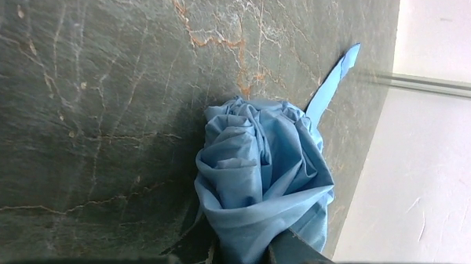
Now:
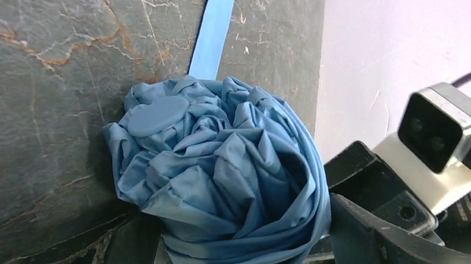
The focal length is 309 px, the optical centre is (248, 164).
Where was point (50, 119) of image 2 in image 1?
[177, 79]
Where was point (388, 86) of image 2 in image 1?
[430, 196]
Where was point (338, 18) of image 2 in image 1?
[393, 122]
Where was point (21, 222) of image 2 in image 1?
[129, 143]
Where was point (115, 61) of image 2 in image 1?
[229, 62]
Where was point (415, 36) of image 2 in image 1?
[465, 157]
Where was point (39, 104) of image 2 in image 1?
[176, 64]
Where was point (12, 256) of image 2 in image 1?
[113, 166]
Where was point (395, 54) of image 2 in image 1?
[441, 168]
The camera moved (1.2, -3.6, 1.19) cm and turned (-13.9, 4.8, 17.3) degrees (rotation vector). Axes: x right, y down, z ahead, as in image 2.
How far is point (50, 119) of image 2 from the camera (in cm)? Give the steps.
In image 1: (177, 79)
Lens distortion: small
Without the rotation = (177, 79) rotated by (13.9, -4.8, -17.3) degrees = (104, 22)
Disparity in y = 22 − 119 = -97 px
Pixels from centre = 22 − 164 = -142 px
Depth = (focal length × move down − pixels from centre × move ahead) / disparity = (309 × (-3.6) − (-142) × 1.19) / (-97) = (-1112.4 − (-168.98)) / (-97) = -943.42 / (-97) = 9.7 cm
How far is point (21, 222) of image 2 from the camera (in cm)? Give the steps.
In image 1: (129, 143)
Lens distortion: small
Without the rotation = (129, 143) rotated by (13.9, -4.8, -17.3) degrees = (81, 108)
Disparity in y = 108 − 222 = -114 px
Pixels from centre = 108 − 164 = -56 px
Depth = (focal length × move down − pixels from centre × move ahead) / disparity = (309 × (-3.6) − (-56) × 1.19) / (-114) = (-1112.4 − (-66.64)) / (-114) = -1045.76 / (-114) = 9.2 cm
